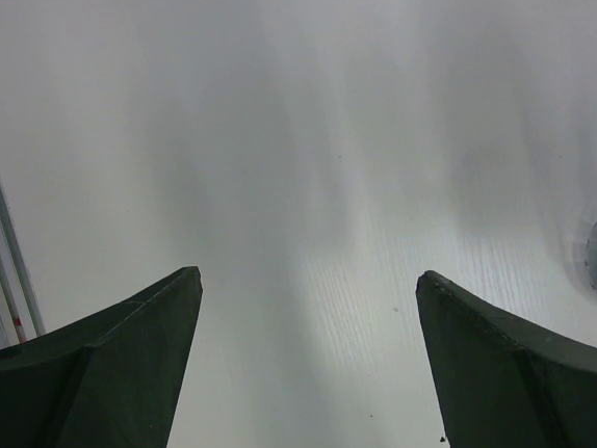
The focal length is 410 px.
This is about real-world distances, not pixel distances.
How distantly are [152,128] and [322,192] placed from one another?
0.483 feet

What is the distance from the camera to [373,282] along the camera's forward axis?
340 mm

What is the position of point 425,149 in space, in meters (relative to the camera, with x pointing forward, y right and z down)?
(0.332, 0.104, -0.061)

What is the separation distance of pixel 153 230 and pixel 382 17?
0.252 metres

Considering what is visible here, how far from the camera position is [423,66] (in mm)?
326

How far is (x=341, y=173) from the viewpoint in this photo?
1.091 ft

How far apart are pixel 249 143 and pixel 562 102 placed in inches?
10.21

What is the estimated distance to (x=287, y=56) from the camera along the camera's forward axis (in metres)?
0.325

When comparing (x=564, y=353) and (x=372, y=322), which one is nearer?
(x=564, y=353)

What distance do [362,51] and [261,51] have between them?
81mm

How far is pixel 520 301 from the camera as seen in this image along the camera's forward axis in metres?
0.342

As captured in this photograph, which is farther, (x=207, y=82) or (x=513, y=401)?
(x=207, y=82)

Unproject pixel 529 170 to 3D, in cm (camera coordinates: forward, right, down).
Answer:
(33.3, 19.3, -4.4)

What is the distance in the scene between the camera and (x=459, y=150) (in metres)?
0.332

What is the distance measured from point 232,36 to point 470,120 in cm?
20.4

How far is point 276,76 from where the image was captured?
0.326 m

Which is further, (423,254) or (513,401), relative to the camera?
(423,254)

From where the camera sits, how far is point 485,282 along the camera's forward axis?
34.1 cm

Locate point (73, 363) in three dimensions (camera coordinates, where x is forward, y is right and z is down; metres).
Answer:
(0.072, -0.040, 0.025)

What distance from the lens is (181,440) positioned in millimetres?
349
